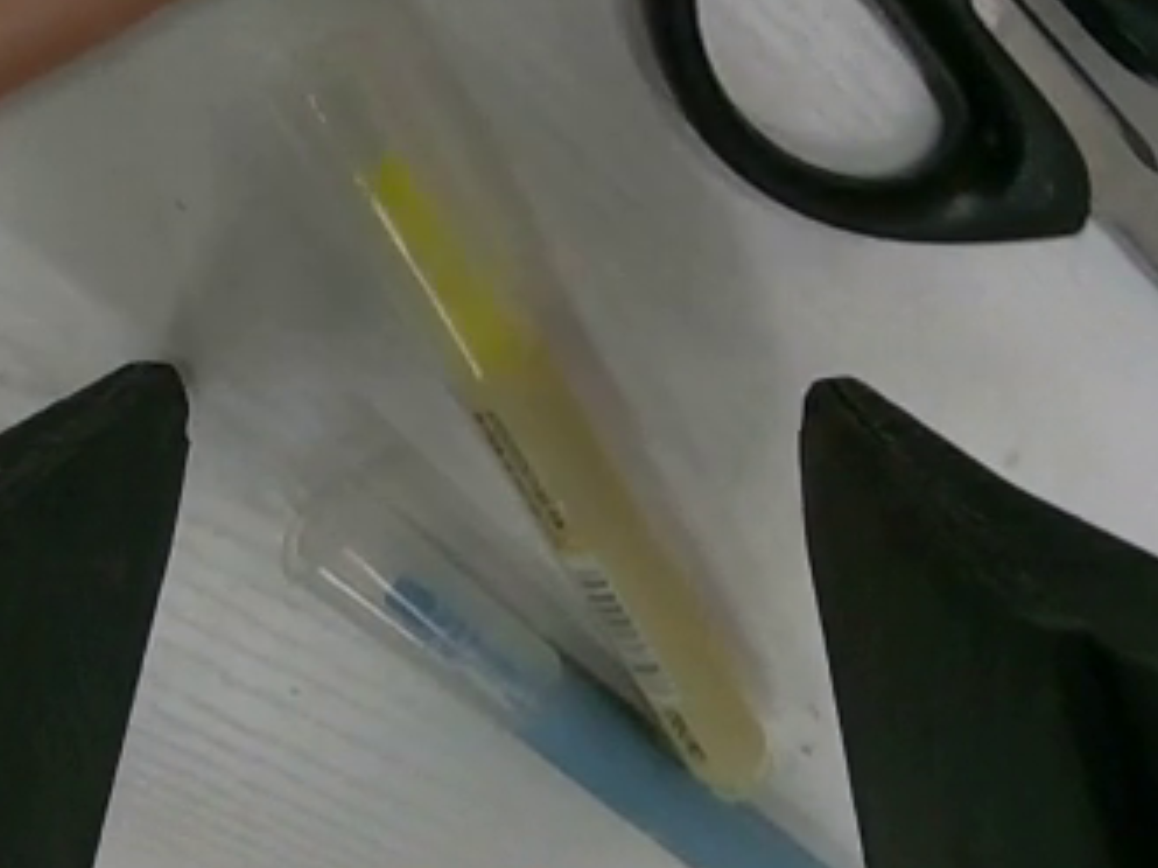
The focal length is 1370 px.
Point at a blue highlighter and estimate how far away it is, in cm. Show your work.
Location: (358, 554)
Edges: (560, 771), (614, 698)
Span in the image = sqrt((614 - 560)**2 + (771 - 698)**2) = 91 px
Physical span ~ 1.2 cm
Distance = focal length * physical span / span in the image = 1370 * 1.2 / 91 = 18.1 cm
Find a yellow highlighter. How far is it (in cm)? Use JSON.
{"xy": [453, 229], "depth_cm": 14.4}
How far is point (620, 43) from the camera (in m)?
0.140
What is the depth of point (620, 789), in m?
0.184
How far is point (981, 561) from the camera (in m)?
0.092
